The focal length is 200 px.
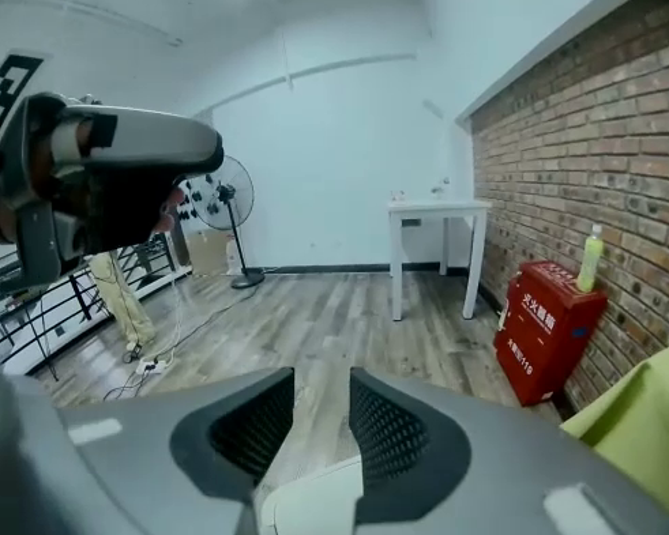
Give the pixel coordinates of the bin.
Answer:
(309,516)

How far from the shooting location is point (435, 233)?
184.9cm

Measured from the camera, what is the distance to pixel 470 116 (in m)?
1.287

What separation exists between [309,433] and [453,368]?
73.4 centimetres

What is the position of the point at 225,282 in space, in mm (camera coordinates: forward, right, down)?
(2334, -1340, 183)

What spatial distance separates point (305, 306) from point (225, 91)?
8.185ft

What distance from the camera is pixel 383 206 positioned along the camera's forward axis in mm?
1887

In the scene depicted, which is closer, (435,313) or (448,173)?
(435,313)

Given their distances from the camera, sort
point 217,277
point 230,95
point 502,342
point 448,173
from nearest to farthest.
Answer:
1. point 502,342
2. point 448,173
3. point 230,95
4. point 217,277

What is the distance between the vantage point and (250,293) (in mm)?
1988

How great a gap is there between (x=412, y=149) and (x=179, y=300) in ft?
9.339

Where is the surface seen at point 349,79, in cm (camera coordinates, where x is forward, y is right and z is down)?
(150.0, 15.6, -172.0)

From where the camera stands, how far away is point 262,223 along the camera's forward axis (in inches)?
87.81

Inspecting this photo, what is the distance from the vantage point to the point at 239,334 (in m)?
1.346

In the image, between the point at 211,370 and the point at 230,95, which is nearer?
the point at 211,370

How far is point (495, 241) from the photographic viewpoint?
1243 mm

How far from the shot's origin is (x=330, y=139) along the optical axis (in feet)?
5.764

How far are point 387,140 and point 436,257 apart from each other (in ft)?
3.921
